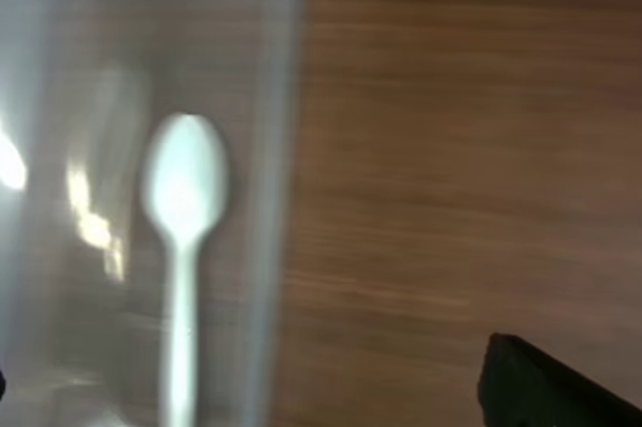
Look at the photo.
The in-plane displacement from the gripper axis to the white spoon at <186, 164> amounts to 27 mm left and 57 mm down.
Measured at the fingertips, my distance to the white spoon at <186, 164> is 200 mm.
